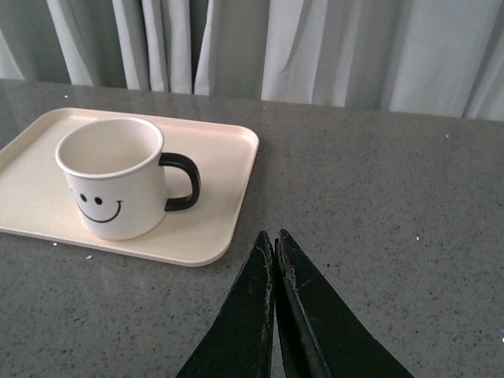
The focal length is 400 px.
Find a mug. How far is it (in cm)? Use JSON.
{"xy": [112, 161], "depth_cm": 40.3}
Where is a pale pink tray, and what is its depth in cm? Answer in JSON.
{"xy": [17, 193], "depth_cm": 43.4}
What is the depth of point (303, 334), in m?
0.07
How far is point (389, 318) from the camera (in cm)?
31.2
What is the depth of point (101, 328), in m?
0.30
